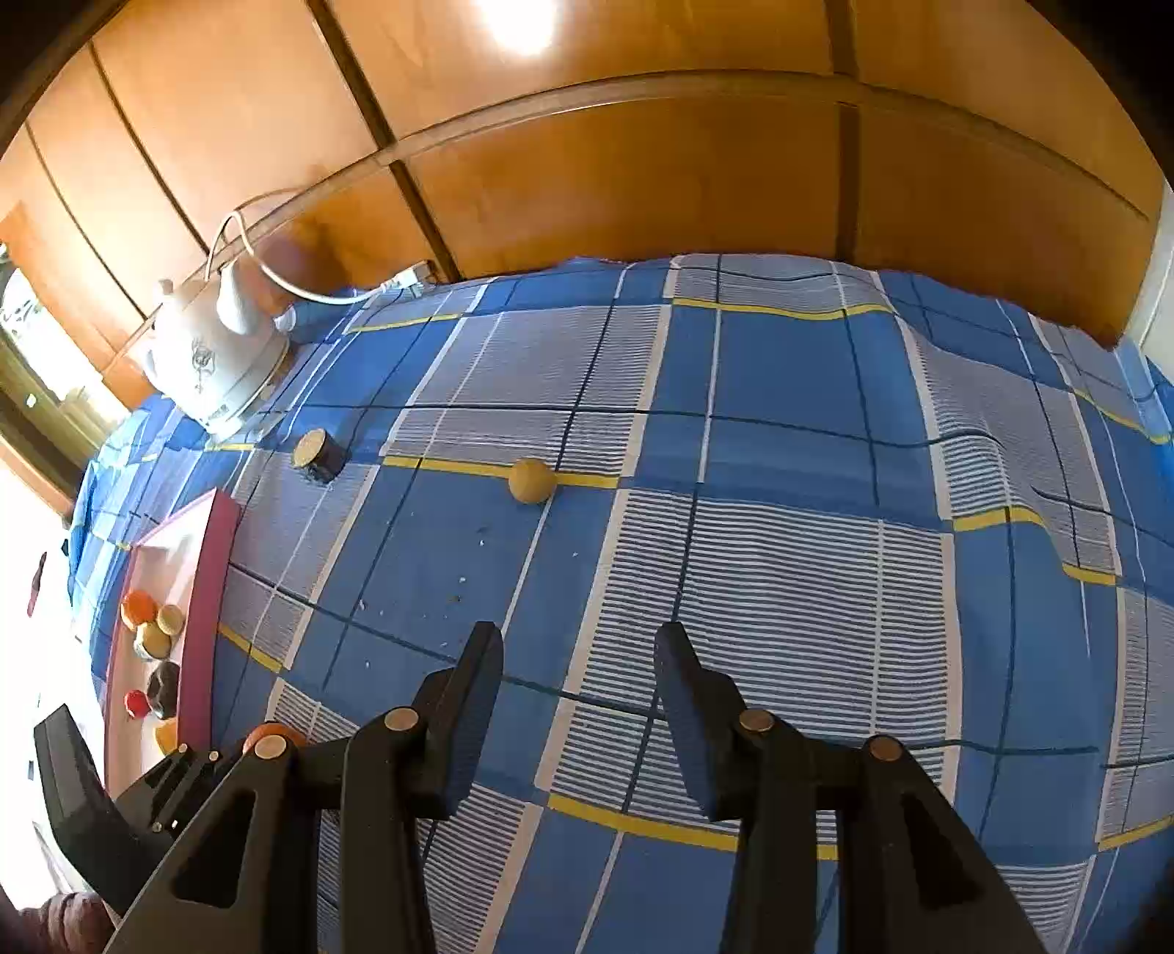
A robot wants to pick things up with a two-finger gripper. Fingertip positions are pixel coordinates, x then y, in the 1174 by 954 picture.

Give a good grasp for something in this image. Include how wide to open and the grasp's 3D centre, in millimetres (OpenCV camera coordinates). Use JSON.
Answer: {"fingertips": [[300, 491], [349, 434]], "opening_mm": 57, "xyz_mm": [-187, -38, 295]}

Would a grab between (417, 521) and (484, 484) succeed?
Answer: No

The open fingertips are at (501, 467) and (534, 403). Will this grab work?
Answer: No

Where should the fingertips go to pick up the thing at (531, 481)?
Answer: [[497, 507], [571, 464]]

